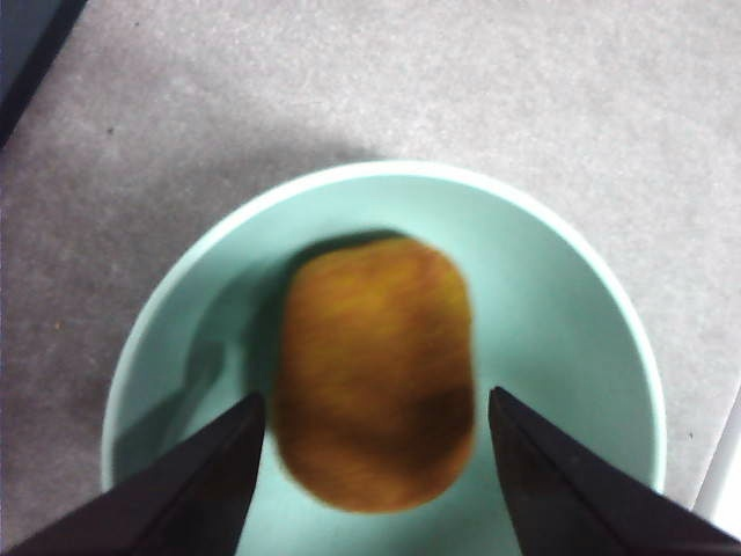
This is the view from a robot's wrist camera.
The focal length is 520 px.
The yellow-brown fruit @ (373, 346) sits 0.6 in from the gripper's fingertips.
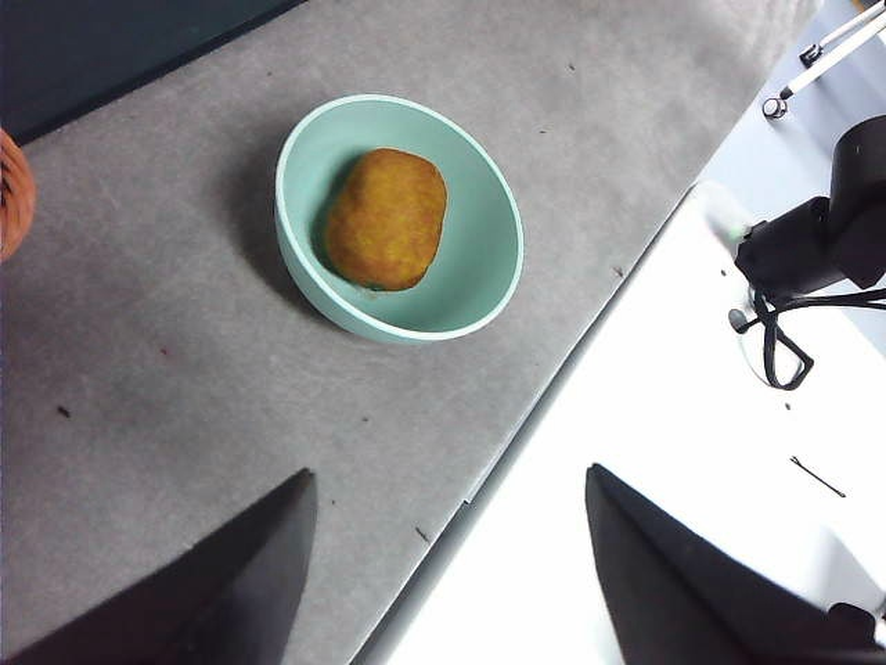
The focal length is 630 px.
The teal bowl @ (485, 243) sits 8.4 in from the gripper's fingertips.
